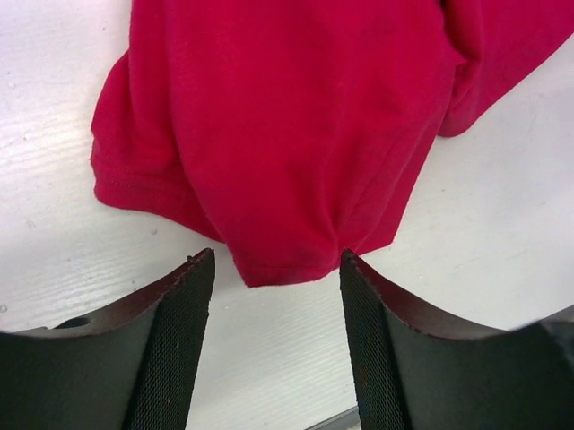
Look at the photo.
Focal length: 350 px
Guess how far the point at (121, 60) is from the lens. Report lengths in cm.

Around 16.6 cm.

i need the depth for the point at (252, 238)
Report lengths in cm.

Close to 16.3 cm.

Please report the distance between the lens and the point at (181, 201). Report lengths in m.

I'd estimate 0.187 m.

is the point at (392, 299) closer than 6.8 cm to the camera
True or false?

False

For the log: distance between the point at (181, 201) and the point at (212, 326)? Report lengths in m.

My estimate is 0.080 m.

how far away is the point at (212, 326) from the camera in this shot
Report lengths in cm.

21.2 cm from the camera.

